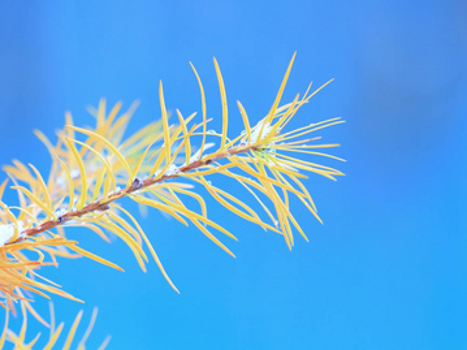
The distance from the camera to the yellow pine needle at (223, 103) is 25 centimetres.
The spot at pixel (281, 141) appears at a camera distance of 26 centimetres.
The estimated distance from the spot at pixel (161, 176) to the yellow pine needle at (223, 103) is 3 centimetres.
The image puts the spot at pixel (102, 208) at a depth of 25 centimetres.
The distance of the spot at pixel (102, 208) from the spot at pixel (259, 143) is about 5 centimetres.
